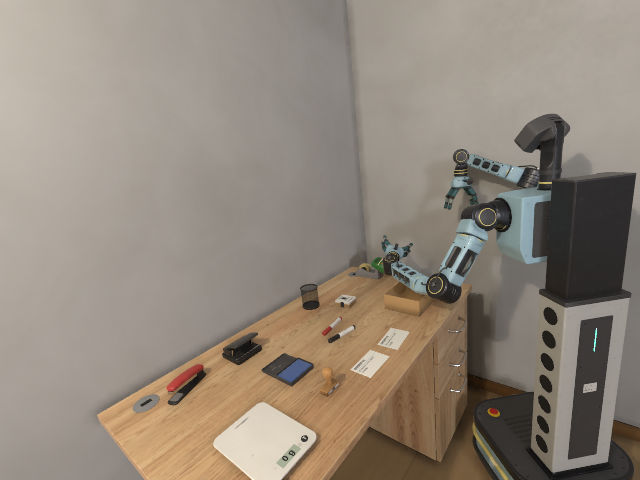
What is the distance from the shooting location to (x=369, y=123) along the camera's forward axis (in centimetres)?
189.1

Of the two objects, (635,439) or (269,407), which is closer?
(269,407)

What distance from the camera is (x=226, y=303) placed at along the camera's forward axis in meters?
1.323

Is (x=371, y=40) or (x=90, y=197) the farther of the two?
(x=371, y=40)

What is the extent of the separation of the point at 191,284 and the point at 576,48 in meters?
1.746

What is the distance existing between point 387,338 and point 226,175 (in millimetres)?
886

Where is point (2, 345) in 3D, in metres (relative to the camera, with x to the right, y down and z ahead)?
(-0.806, 0.268, 0.814)

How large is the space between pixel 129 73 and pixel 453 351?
1.642m

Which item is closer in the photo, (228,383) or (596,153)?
(228,383)

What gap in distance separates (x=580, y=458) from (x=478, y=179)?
1.171 metres

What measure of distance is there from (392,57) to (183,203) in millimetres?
1337

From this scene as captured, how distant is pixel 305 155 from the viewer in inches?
63.84

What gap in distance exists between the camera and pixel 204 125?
1.190 meters

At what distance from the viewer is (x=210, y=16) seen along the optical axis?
1.177 metres

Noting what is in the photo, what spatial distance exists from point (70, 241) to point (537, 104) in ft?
5.917

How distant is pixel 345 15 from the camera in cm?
178.7

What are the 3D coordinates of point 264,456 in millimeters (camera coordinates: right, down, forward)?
(-130, 506, 749)

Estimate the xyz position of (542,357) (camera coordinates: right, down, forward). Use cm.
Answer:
(75.0, 39.6, 108.1)

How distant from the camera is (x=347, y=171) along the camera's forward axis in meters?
1.912

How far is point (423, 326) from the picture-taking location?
1244 mm

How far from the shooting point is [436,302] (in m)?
1.421

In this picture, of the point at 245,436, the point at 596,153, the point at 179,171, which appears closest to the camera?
the point at 245,436

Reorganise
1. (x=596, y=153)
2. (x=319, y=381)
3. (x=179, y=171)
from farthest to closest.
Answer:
(x=596, y=153)
(x=179, y=171)
(x=319, y=381)
